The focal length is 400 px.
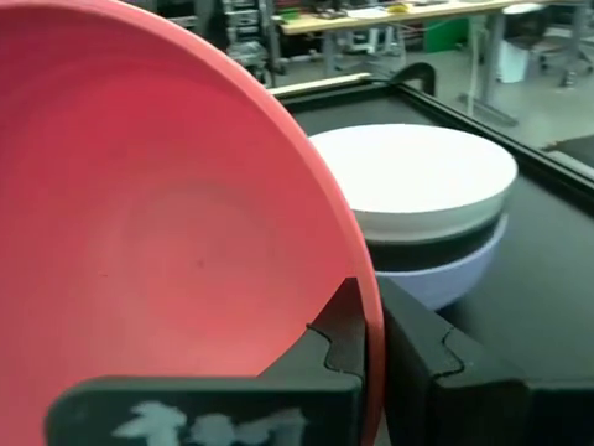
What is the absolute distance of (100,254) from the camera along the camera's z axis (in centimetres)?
14.5

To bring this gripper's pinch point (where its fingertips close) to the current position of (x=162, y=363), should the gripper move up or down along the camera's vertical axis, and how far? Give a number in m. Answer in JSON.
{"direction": "down", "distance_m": 0.030}

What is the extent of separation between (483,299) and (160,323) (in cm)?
22.0

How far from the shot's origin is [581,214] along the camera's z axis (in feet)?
1.090

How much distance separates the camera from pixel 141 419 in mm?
35

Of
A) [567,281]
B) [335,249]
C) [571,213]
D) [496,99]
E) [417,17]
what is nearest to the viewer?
[335,249]

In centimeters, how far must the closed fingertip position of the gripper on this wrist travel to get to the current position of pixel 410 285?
10.7

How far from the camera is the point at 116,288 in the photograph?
0.478 feet

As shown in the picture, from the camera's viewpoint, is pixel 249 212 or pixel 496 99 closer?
pixel 249 212

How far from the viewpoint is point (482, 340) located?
0.245m

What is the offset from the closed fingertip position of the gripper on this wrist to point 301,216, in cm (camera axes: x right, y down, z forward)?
(-1.7, -2.1, 0.7)

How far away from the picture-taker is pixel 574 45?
2844mm

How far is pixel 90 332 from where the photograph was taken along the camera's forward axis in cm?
14.4

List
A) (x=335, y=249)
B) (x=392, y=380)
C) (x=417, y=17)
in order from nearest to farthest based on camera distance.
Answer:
(x=392, y=380) → (x=335, y=249) → (x=417, y=17)

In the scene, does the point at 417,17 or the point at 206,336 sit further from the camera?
the point at 417,17

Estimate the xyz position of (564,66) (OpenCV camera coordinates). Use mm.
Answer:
(2144, -1254, 3031)

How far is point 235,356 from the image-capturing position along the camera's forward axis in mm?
137

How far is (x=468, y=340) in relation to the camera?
6.6cm

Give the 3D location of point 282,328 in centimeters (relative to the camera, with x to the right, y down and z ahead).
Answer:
(-0.4, 3.4, 12.9)

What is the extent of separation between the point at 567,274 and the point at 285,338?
25.0cm

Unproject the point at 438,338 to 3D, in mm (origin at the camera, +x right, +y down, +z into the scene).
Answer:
(24, 20, 66)

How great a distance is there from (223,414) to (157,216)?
0.378 feet

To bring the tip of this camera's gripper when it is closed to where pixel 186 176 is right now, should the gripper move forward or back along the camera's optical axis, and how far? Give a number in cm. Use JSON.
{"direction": "forward", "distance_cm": 2.6}

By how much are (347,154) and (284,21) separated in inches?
85.89

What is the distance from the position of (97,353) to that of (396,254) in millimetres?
140

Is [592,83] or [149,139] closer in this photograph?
[149,139]
